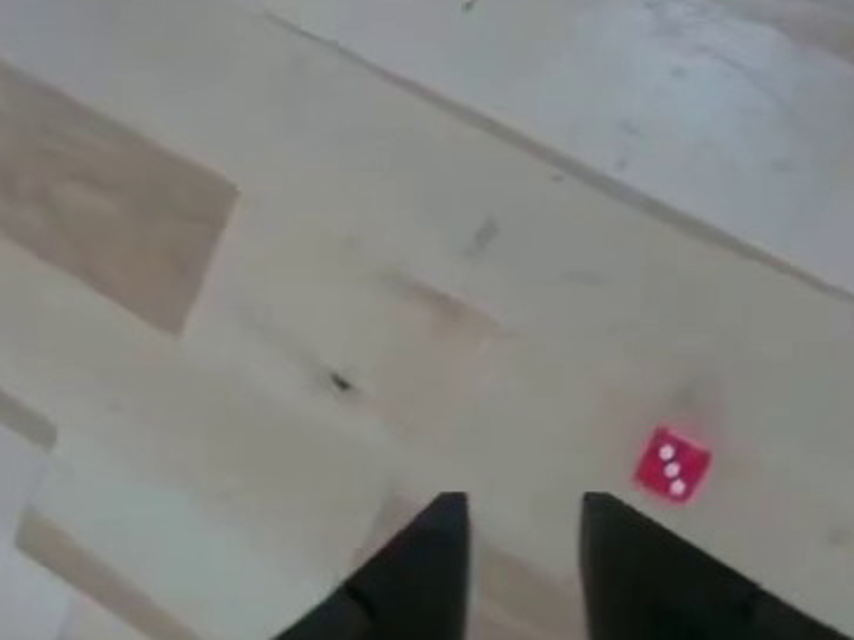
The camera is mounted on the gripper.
Relative to the camera, the small red die at (674,462) sits at a depth of 17 centimetres.
